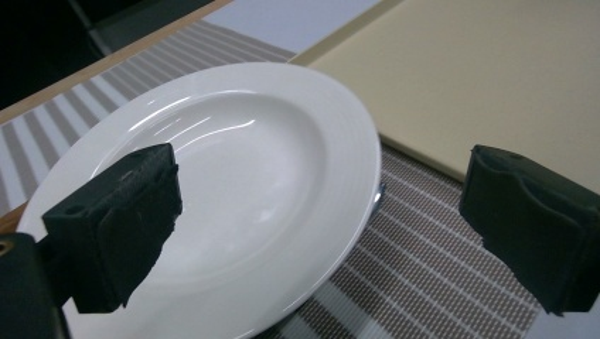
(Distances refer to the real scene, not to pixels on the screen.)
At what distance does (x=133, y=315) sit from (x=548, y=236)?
0.494 ft

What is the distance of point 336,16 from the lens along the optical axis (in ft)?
1.149

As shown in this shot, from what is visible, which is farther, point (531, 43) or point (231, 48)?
point (231, 48)

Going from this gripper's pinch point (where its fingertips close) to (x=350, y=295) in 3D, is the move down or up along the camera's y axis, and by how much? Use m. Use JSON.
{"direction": "down", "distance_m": 0.055}

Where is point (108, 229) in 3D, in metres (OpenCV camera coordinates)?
(-0.039, 0.013, 0.063)

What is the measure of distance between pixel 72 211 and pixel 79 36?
66.13 inches

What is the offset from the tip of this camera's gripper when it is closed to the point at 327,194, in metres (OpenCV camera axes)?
(0.004, 0.006, 0.045)

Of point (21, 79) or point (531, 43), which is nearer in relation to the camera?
point (531, 43)

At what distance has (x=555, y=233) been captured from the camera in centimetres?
6.2

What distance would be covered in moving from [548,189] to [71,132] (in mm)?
351

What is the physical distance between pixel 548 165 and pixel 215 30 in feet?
1.204

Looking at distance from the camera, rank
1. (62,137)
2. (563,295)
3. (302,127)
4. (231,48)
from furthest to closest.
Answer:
(231,48), (62,137), (302,127), (563,295)

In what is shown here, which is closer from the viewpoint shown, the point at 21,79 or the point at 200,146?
the point at 200,146

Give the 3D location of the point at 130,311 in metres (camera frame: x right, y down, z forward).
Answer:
(-0.074, 0.063, 0.135)

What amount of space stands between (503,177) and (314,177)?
11.3 centimetres

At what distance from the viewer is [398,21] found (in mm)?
308

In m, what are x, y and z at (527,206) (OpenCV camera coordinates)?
(0.051, 0.009, 0.068)

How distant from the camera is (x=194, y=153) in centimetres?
22.5

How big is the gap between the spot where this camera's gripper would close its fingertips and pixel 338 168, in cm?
5.3

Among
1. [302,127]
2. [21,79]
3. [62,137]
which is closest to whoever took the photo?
[302,127]

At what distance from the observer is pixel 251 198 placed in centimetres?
19.1

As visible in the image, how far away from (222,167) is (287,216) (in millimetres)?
66

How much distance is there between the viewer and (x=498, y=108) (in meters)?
0.207

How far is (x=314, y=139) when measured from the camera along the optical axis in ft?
0.629

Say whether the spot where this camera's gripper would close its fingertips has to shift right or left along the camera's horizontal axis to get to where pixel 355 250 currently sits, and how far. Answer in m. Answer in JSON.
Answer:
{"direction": "right", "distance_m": 0.020}

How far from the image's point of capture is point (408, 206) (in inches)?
6.89

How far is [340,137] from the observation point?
0.177 metres
